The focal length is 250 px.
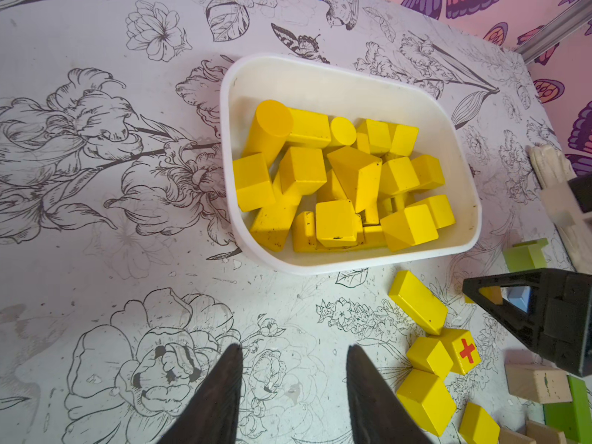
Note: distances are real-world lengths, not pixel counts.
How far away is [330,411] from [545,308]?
19.0 centimetres

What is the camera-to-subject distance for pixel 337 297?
0.769 ft

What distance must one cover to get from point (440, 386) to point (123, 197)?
29.8 cm

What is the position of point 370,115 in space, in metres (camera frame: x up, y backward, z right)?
(0.111, -0.275, 0.083)

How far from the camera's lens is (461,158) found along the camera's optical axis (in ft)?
0.84

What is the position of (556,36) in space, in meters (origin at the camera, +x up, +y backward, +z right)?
(0.387, -0.546, 0.580)

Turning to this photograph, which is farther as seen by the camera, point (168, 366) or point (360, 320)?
point (360, 320)

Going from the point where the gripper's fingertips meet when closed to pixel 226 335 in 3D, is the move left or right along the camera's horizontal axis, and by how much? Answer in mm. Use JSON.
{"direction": "left", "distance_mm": 53}

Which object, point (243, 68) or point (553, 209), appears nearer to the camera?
point (243, 68)

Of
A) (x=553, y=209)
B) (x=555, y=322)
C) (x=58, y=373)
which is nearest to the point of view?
(x=58, y=373)

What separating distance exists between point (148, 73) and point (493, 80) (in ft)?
1.96

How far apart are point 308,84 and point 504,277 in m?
0.25

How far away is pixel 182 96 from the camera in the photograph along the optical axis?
0.23 meters

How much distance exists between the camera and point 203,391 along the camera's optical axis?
0.07 metres

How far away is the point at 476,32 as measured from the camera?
1.726ft

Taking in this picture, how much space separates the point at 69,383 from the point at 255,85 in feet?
0.75

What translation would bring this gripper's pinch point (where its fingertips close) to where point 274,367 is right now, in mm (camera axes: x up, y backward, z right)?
(-59, -102, -17)

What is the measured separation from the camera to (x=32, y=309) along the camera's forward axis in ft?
0.51

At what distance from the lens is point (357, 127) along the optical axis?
287 mm

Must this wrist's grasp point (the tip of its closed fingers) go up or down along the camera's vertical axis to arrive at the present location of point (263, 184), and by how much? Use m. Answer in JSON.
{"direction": "up", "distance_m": 0.075}

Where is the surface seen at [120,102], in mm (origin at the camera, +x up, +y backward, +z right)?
(93, -205, -145)

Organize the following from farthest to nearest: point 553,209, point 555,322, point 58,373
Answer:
point 553,209 > point 555,322 > point 58,373

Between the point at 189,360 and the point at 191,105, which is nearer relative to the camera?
the point at 189,360

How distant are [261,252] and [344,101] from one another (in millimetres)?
179

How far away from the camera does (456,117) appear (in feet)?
1.30

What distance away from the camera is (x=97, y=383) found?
157mm

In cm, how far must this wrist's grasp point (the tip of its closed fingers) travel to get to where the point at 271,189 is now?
12.2
